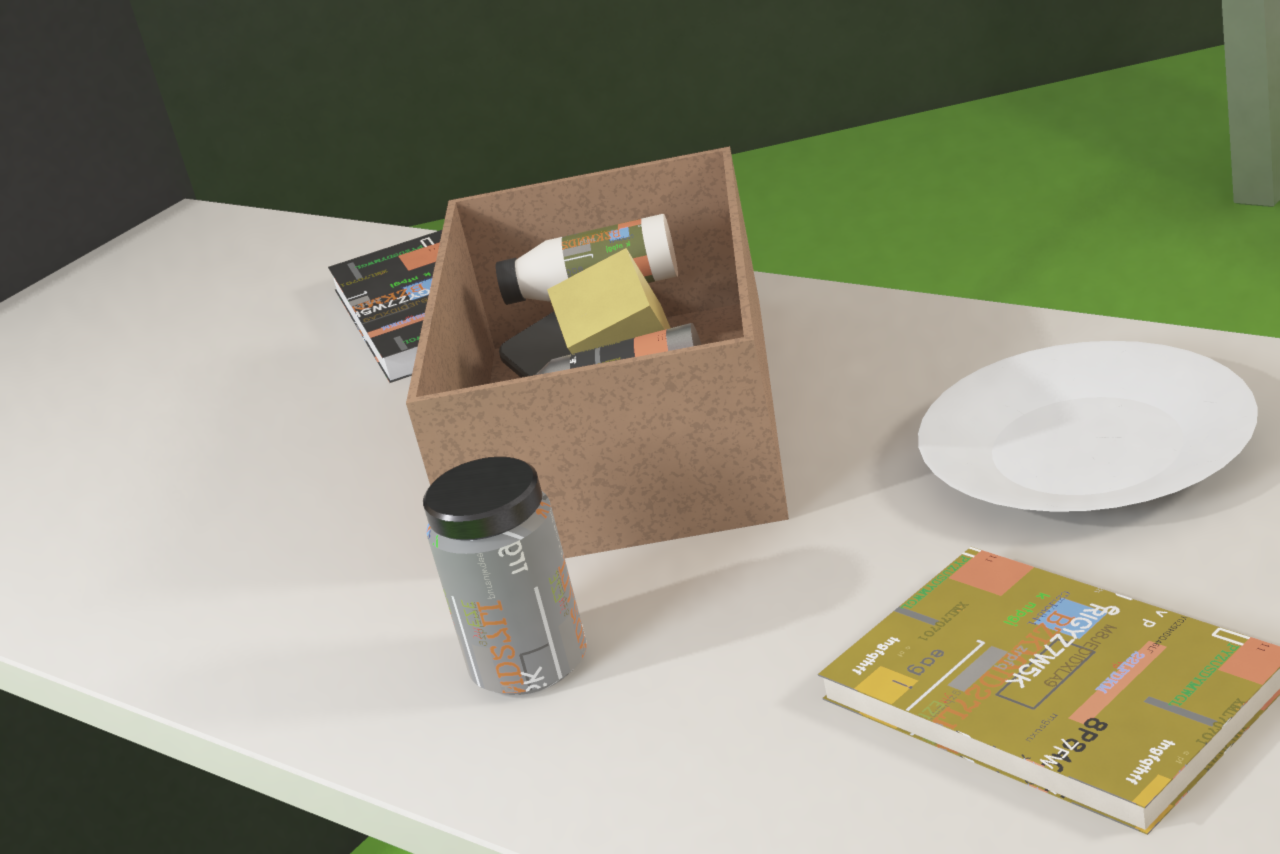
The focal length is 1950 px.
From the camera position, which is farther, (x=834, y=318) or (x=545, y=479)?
(x=834, y=318)

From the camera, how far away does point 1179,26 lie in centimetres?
371.3

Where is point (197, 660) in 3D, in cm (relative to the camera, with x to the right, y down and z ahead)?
(-25.8, 13.6, 114.1)

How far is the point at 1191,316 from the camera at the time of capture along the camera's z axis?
2839 millimetres

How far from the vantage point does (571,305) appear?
1.21 m

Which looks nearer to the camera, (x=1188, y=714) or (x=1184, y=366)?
(x=1188, y=714)

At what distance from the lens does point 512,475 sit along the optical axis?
1.02m

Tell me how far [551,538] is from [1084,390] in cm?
37.1

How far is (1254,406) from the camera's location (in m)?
1.11

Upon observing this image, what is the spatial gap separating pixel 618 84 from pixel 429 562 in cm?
259.3

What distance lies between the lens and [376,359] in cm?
144.8

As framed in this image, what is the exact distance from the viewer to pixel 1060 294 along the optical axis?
2981 millimetres

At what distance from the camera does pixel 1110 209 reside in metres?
3.21

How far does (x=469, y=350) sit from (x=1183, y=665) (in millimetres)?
559

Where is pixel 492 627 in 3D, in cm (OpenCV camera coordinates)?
(-7.7, 10.5, 101.8)

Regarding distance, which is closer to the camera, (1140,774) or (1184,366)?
(1140,774)

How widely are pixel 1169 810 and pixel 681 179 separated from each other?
62.9cm
